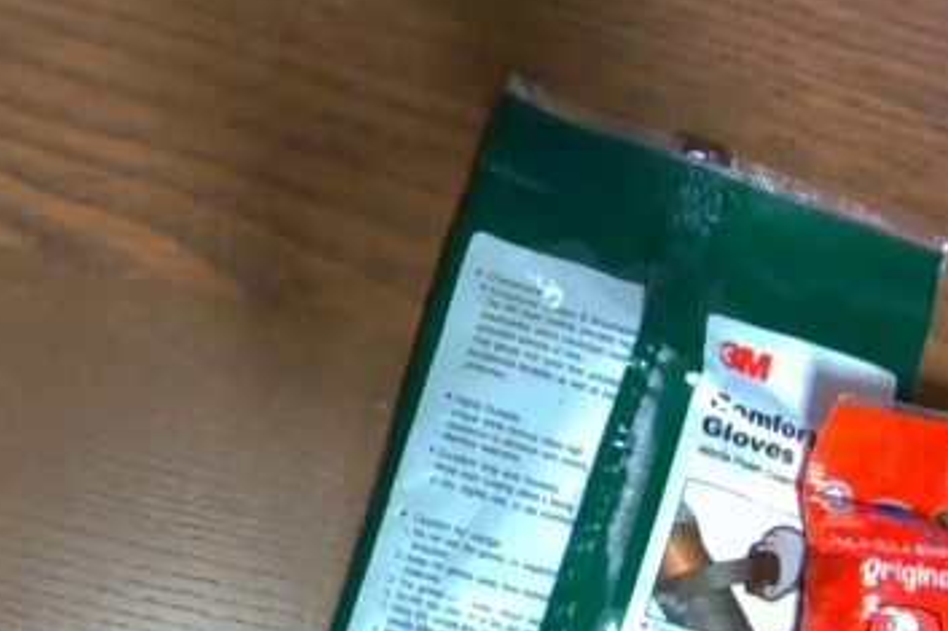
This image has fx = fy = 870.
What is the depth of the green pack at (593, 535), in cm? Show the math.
Real span ≈ 11.6 cm
Opposite edges: (383, 467), (796, 602)
Apparent span = √((796 − 383)² + (602 − 467)²) = 435 px
Depth = focal length × real span / apparent span = 870 × 11.6 / 435 = 23.2 cm
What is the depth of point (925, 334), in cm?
25.3
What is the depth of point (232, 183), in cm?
24.8
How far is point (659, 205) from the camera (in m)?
0.250
